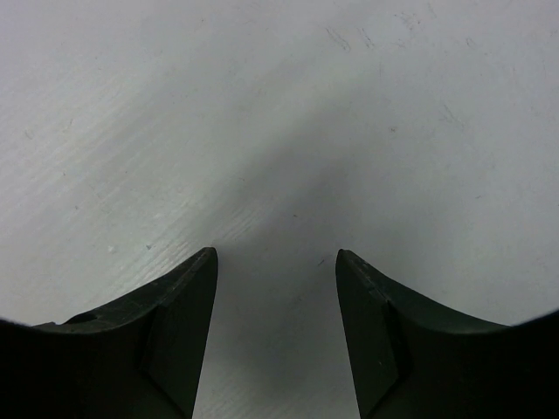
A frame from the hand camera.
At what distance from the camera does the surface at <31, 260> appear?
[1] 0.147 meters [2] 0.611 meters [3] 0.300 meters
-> 1
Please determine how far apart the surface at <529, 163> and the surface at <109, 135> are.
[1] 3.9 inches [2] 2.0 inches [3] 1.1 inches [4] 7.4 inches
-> 4
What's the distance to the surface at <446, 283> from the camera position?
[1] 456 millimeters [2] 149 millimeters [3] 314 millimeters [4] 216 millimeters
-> 2
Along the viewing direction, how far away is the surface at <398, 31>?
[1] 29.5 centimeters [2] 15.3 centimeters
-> 2
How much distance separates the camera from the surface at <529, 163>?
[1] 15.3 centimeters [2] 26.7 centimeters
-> 1
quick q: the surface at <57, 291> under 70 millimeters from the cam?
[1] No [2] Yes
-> 1
